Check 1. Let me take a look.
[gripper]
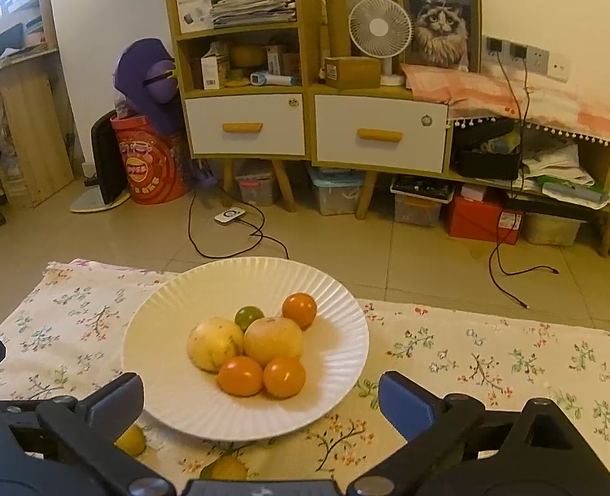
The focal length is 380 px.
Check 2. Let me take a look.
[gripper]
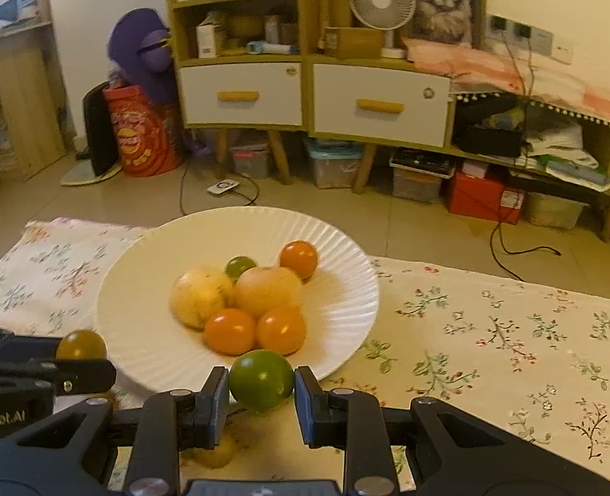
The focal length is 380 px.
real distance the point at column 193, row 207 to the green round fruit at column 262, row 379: 1020 millimetres
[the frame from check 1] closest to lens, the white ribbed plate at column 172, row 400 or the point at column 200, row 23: the white ribbed plate at column 172, row 400
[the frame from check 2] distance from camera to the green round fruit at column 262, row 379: 137 millimetres
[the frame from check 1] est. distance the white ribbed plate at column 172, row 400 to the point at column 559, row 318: 937 millimetres
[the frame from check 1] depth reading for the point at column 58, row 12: 1194 millimetres
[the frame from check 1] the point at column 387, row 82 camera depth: 1011 millimetres
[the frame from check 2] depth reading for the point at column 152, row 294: 290 millimetres
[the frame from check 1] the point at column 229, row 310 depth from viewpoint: 371 millimetres
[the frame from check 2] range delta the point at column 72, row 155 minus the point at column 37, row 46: 329 millimetres
